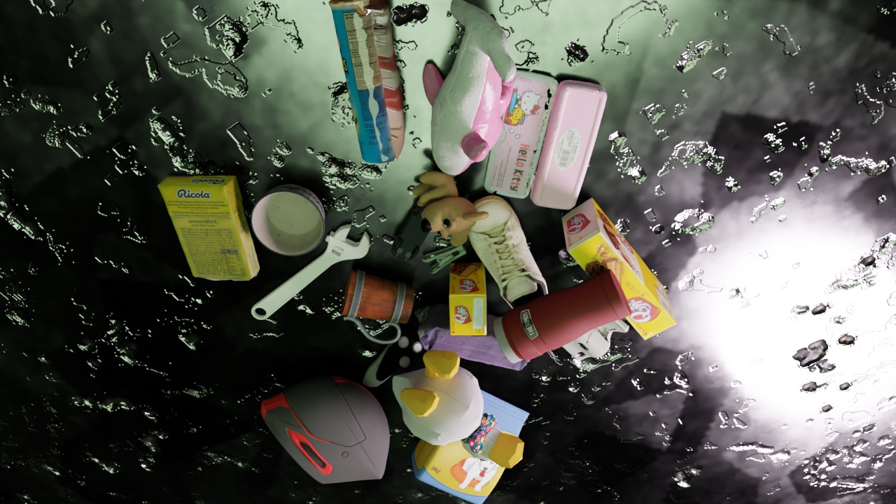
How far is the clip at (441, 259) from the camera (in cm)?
109.2
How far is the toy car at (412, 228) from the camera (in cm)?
105.7
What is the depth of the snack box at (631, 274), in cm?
105.4
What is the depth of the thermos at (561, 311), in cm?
100.5
